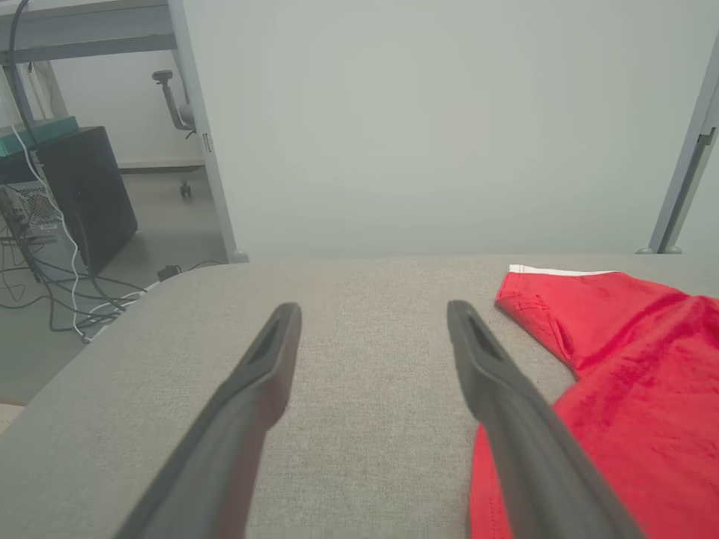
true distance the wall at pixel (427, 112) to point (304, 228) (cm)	38.1
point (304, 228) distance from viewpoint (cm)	89.8
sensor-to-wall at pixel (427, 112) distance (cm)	73.5
